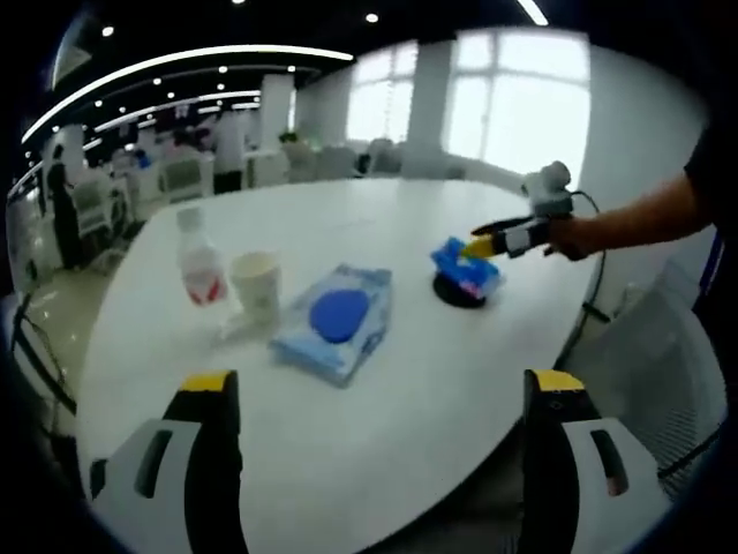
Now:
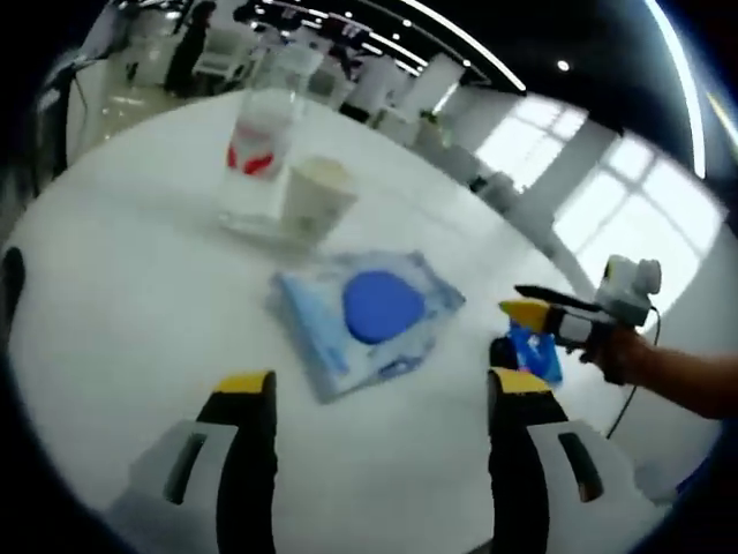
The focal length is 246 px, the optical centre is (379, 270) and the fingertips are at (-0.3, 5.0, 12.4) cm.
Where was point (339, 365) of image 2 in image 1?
[337, 362]
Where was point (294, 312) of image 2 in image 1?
[293, 352]
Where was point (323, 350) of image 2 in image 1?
[323, 360]
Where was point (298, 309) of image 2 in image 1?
[294, 349]
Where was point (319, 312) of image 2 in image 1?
[306, 343]
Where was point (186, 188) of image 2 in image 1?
[173, 335]
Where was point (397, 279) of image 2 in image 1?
[338, 291]
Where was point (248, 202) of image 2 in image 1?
[221, 314]
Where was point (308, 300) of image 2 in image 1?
[295, 342]
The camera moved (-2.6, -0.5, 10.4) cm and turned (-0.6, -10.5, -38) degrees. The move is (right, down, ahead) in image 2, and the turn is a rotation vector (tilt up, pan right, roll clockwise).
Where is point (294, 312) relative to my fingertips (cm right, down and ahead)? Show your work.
In image 1: (293, 352)
Lens distortion: small
Without the rotation = (293, 352) rotated by (0.6, 10.5, 38) degrees = (309, 292)
Shift in y = 292 - 312 = -20 px
Pixels from centre = 292 - 270 = 22 px
Depth = (focal length × move down - pixels from centre × move ahead) / shift = (246 × (-0.5) - 22 × 10.4) / (-20) = (-123 - 228.8) / (-20) = -351.8 / (-20) = 17.6 cm
Right of the camera ≈ -6.4 cm
Down from the camera ≈ 3.2 cm
From the fingertips = (right, down, depth) - fingertips = (-6.4, 3.2, 17.6) - (-0.3, 5.0, 12.4) = (-6.1, -1.8, 5.2) cm
Is that point where the fingertips would close? no
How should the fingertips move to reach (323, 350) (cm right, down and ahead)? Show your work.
In image 1: (323, 360)
Lens distortion: small
Without the rotation = (323, 360) rotated by (0.6, 10.5, 38) degrees = (326, 316)
Shift in y = 316 - 350 = -34 px
Pixels from centre = 316 - 270 = 46 px
Depth = (focal length × move down - pixels from centre × move ahead) / shift = (246 × (-0.5) - 46 × 10.4) / (-34) = (-123 - 478.4) / (-34) = -601.4 / (-34) = 17.7 cm
Right of the camera ≈ -4.3 cm
Down from the camera ≈ 6.1 cm
From the fingertips = (right, down, depth) - fingertips = (-4.3, 6.1, 17.7) - (-0.3, 5.0, 12.4) = (-4.0, 1.1, 5.3) cm
Is that point where the fingertips would close? no
